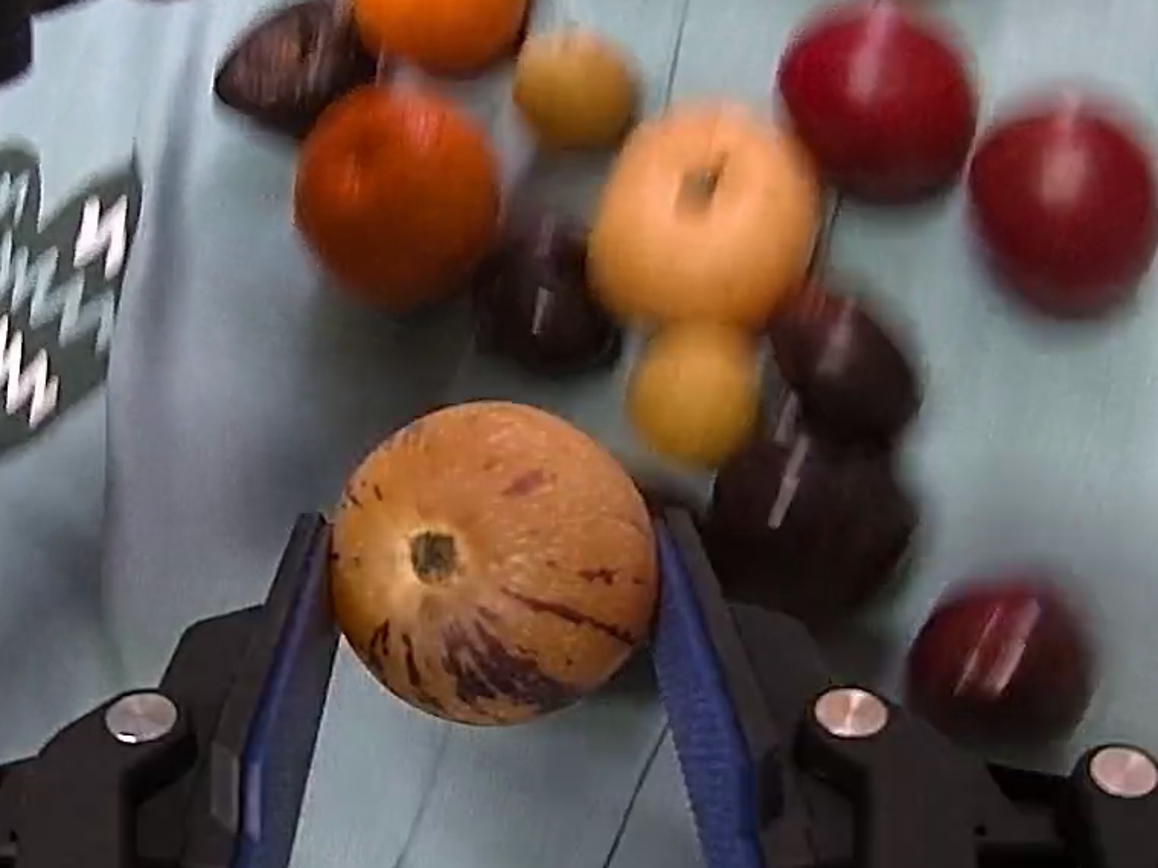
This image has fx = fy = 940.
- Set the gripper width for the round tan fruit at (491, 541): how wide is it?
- approximately 3.9 cm
